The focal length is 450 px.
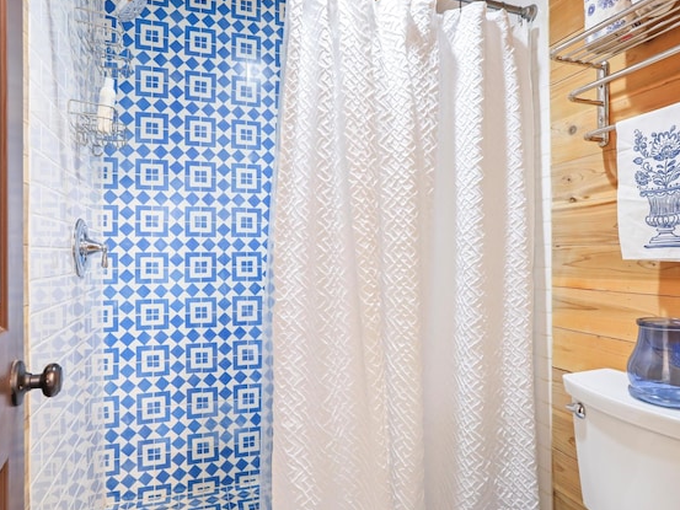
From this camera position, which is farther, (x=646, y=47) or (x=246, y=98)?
(x=246, y=98)

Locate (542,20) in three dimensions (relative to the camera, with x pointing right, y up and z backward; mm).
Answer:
(731, 846, -1595)

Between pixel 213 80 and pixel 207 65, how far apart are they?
71 millimetres

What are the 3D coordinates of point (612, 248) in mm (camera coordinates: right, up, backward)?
(812, 18, -1317)

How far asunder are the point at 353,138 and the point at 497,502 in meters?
1.29

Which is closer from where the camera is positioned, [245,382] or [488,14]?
[488,14]

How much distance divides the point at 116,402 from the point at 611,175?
2.09m

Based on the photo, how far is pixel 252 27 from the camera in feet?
6.99

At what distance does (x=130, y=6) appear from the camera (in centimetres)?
155

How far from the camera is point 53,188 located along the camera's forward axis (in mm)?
1108

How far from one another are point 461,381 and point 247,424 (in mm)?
1137

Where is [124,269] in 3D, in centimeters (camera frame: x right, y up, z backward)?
(-94, -6, -197)

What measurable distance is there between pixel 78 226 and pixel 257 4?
4.61 ft

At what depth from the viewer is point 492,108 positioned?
156cm

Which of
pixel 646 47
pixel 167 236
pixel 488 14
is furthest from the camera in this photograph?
pixel 167 236

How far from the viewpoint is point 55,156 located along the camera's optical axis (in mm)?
1136

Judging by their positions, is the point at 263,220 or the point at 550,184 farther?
the point at 263,220

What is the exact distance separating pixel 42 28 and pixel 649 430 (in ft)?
5.27

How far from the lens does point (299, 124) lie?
1322 millimetres

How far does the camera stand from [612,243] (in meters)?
1.32

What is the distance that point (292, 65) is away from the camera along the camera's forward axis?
133 cm

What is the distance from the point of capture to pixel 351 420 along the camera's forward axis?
4.37 ft

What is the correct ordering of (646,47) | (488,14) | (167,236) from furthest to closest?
(167,236), (488,14), (646,47)
